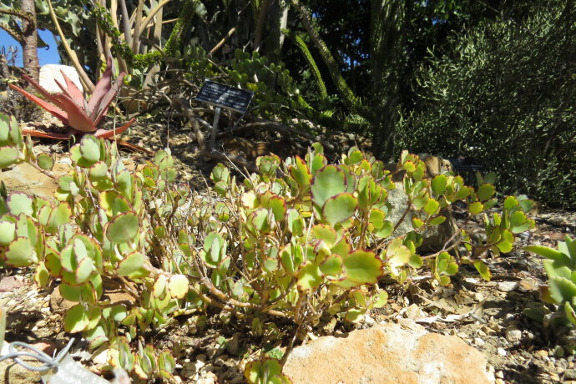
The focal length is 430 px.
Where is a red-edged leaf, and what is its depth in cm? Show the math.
Pixel: (100, 91)
Edge pixels: (90, 118), (111, 58)
Size in the image = sqrt((111 - 90)^2 + (118 - 58)^2) = 64 px
Physical size: about 21.7 cm
Depth = focal length * physical size / size in the image = 430 * 21.7 / 64 = 145.8 cm
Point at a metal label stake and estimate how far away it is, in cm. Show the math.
Pixel: (223, 101)
Edge pixels: (209, 144), (233, 88)
Size in the image = sqrt((233 - 209)^2 + (144 - 88)^2) = 61 px
Physical size: about 21.4 cm
Depth = focal length * physical size / size in the image = 430 * 21.4 / 61 = 150.9 cm
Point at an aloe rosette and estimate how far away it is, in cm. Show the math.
Pixel: (78, 104)
Edge pixels: (9, 84), (134, 119)
Size in the image = sqrt((134 - 9)^2 + (119 - 84)^2) = 130 px
Physical size: about 44.2 cm
Depth = focal length * physical size / size in the image = 430 * 44.2 / 130 = 146.2 cm
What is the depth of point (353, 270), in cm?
53.8
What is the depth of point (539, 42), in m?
1.344
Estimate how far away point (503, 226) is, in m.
0.771
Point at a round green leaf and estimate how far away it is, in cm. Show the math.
Pixel: (327, 184)
Edge pixels: (313, 200), (340, 169)
Size in the image = sqrt((340 - 313)^2 + (200 - 169)^2) = 41 px
Physical size: about 5.6 cm
Depth = focal length * physical size / size in the image = 430 * 5.6 / 41 = 58.7 cm
